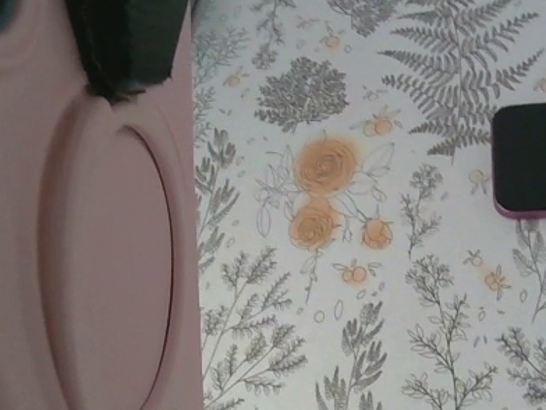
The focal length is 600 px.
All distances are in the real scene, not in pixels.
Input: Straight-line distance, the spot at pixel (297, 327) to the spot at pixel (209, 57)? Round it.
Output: 0.21m
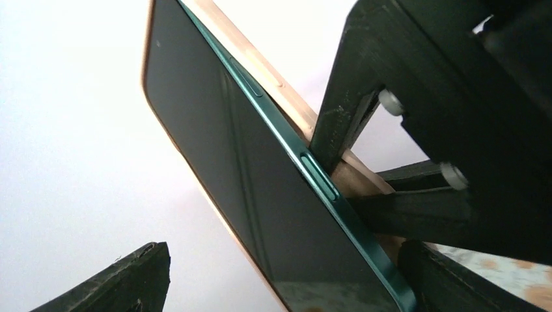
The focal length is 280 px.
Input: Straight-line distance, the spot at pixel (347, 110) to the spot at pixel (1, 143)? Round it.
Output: 0.42m
